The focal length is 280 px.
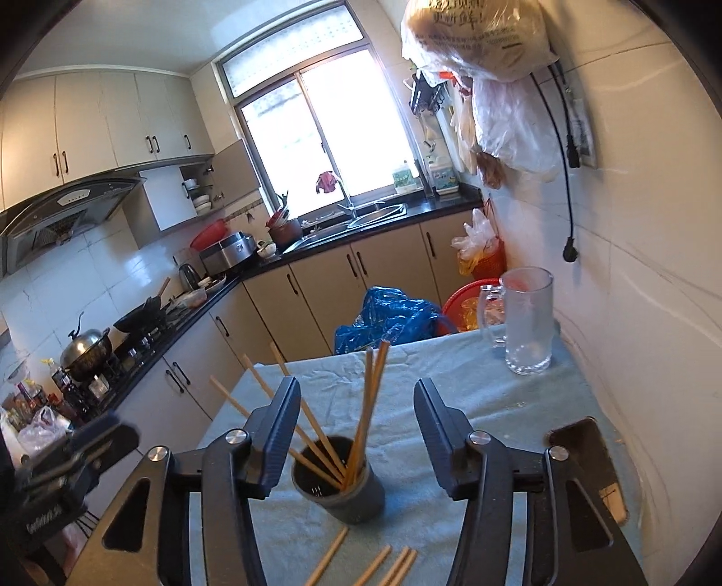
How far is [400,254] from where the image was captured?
137.1 centimetres

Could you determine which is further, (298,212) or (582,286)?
(298,212)

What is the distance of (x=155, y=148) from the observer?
113.3cm

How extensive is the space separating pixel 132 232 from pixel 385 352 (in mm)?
1909

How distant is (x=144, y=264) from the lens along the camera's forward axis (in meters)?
1.414

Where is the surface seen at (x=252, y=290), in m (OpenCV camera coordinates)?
(-0.637, -0.129, 1.629)

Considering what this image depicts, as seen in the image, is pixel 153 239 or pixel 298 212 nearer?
pixel 153 239

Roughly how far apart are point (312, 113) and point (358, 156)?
18.66 inches

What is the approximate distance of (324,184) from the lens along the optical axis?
1.563 m

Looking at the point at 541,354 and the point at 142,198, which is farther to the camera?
the point at 142,198

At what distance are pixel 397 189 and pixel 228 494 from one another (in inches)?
75.19

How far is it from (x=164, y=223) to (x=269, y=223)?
710 millimetres

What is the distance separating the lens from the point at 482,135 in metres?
0.440

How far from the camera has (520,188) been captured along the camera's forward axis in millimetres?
659

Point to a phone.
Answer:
(587,455)

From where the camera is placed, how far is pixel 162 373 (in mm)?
946

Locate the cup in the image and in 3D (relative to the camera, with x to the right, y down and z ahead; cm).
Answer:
(343, 492), at (-1.2, 17.2, 22.5)

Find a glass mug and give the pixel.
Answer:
(524, 320)

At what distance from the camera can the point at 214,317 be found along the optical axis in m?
1.331

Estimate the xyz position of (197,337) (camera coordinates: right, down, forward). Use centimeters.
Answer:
(-76.9, 12.4, 119.4)
